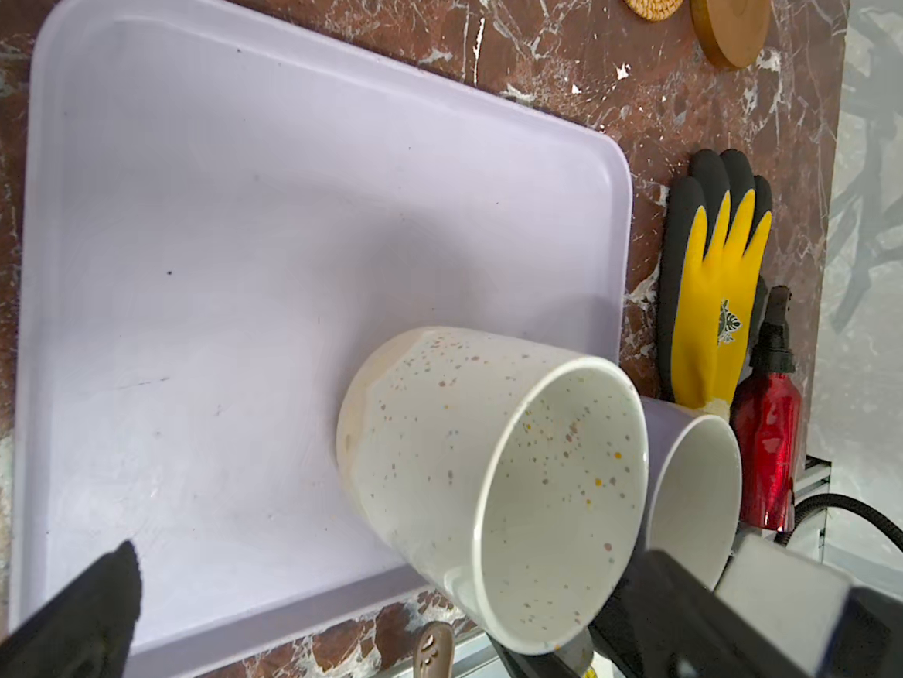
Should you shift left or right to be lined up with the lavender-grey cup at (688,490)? right
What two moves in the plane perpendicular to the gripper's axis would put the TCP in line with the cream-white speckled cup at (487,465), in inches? right 1.3 in, down 1.0 in
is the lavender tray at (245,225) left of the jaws yes
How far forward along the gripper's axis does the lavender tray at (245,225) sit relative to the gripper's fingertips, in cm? 12.5 cm
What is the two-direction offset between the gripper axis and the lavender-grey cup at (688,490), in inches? right 6.4 in, down 4.9 in
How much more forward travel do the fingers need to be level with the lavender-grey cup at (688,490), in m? 0.135 m
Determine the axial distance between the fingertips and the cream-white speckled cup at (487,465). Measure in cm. 5.3 cm
